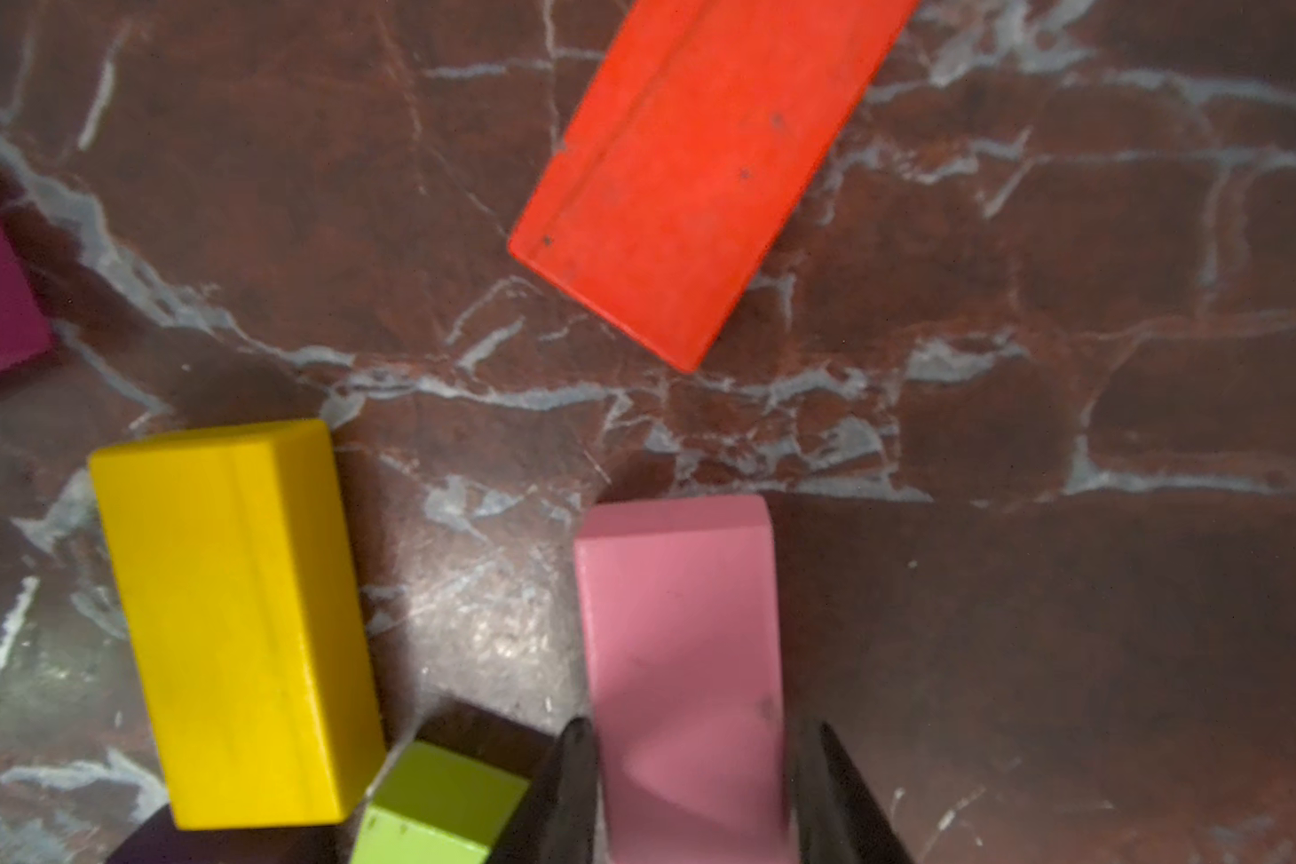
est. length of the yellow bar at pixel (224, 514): 6.1 cm.
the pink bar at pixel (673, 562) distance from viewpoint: 8.6 cm.
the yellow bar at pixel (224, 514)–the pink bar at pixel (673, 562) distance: 6.7 cm.
